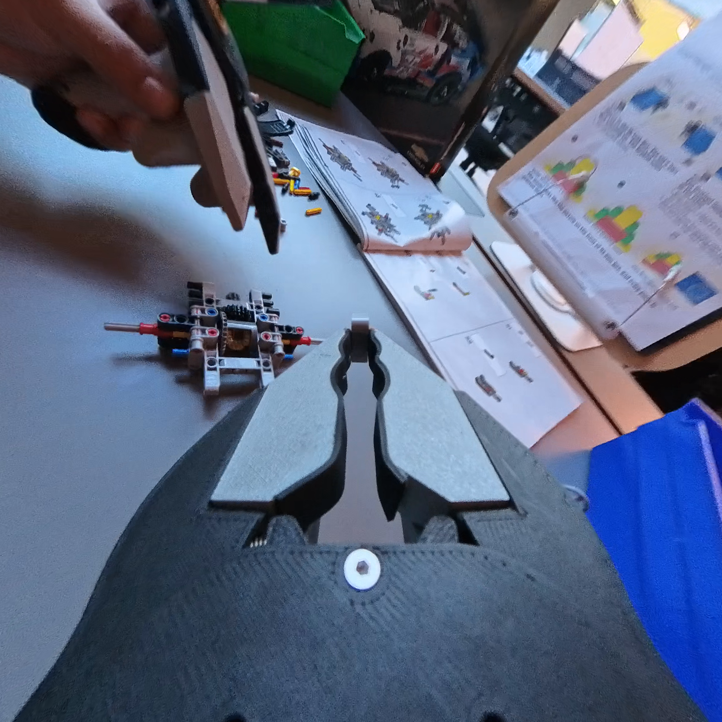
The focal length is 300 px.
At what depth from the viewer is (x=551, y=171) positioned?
40.6 centimetres

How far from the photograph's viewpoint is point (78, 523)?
0.441ft

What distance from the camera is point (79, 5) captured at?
0.142 metres

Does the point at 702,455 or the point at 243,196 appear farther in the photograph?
the point at 702,455

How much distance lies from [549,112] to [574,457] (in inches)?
78.67

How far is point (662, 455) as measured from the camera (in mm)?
257

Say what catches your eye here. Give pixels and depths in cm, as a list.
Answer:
- printed board (625, 195): 37.1 cm
- open instruction booklet (382, 187): 43.4 cm
- green bin (293, 43): 42.5 cm

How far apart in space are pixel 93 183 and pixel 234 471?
0.941ft

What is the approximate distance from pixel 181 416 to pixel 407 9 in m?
0.665

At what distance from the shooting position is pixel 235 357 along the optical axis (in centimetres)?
20.6

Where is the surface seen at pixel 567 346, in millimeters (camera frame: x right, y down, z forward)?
(303, -21, 444)

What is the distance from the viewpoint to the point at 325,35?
1.396ft

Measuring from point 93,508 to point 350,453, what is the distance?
0.445ft

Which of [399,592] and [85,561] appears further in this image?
[85,561]

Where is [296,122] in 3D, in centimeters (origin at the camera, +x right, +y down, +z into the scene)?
(-9.1, -33.9, 43.0)

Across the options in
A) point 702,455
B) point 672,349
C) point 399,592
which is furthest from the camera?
point 672,349

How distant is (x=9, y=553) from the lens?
0.122 meters

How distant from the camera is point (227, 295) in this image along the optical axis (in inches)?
8.45
